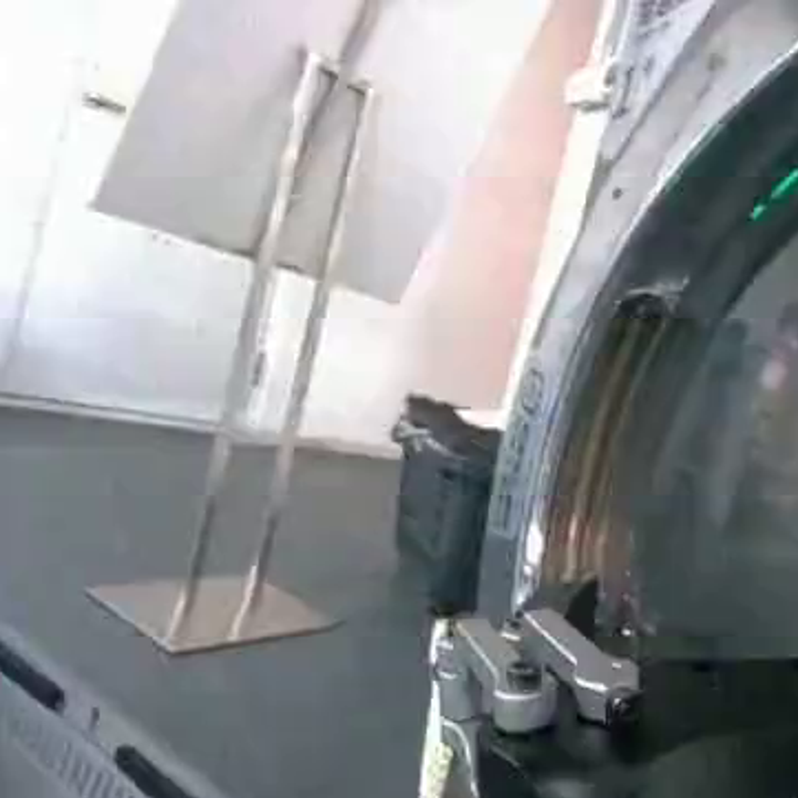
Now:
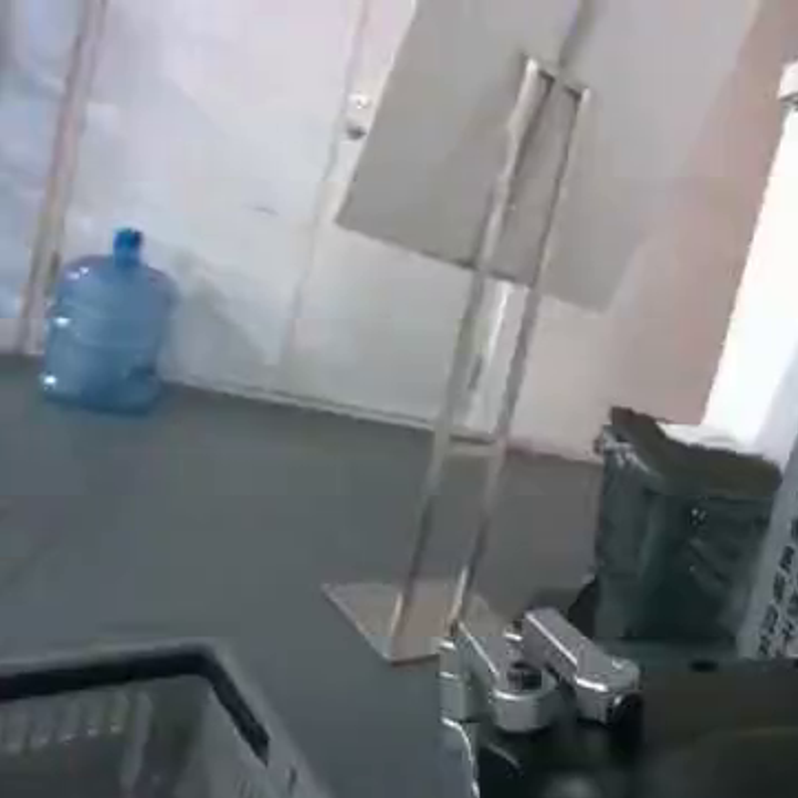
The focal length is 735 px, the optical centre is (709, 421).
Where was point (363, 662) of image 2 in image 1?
[143, 653]
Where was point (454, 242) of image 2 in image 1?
[232, 230]
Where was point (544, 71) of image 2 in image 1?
[326, 68]
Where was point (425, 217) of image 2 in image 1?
[200, 205]
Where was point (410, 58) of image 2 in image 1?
[176, 43]
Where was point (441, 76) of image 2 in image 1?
[212, 64]
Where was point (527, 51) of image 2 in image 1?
[307, 46]
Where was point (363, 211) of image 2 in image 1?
[121, 195]
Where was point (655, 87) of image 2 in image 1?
[440, 88]
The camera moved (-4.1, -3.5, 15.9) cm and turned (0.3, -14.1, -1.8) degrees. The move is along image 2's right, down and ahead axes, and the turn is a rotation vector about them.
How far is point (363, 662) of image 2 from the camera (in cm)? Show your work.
Match in image 1: (143, 653)
Lens distortion: too large to triangulate
Estimated depth: about 121.7 cm
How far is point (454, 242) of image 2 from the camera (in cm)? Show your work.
Match in image 1: (232, 230)
Lens distortion: small
Without the rotation = (232, 230) rotated by (-0.3, 14.1, 1.8) degrees = (463, 245)
Parallax in x = 463 - 454 = 9 px, too small to triangulate
Estimated depth: about 128.1 cm
